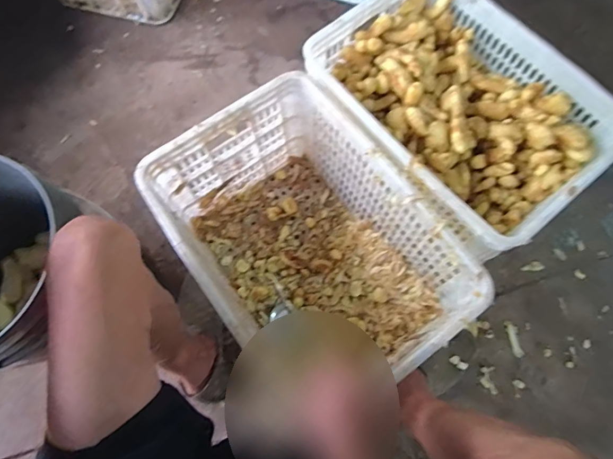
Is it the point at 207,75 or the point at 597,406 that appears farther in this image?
the point at 207,75

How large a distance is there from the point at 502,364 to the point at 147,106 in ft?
3.48

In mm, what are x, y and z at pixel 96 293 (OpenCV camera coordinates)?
(-228, 70, 438)

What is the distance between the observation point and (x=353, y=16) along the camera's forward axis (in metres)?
0.78

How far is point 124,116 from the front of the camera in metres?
1.05

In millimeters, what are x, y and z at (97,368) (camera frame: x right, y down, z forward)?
(-228, 152, 439)

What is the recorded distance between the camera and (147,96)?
107.4 centimetres

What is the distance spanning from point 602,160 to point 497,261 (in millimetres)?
328

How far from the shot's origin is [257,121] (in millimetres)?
773

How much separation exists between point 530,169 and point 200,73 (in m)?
0.84

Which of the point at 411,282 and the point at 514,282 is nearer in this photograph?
the point at 411,282

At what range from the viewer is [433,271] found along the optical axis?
2.413 feet

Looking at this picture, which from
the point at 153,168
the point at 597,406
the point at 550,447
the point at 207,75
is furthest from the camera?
the point at 207,75

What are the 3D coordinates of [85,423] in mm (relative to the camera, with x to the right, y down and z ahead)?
(-237, 209, 430)

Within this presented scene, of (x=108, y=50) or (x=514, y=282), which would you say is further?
(x=108, y=50)

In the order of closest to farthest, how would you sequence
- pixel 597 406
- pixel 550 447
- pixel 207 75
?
pixel 550 447 < pixel 597 406 < pixel 207 75

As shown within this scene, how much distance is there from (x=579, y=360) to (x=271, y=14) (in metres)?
1.17

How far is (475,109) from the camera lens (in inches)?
32.21

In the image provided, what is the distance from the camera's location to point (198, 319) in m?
0.81

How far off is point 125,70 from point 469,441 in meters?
1.16

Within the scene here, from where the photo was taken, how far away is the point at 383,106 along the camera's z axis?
32.08 inches

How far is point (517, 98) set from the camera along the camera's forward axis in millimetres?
789

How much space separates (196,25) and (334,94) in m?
0.63
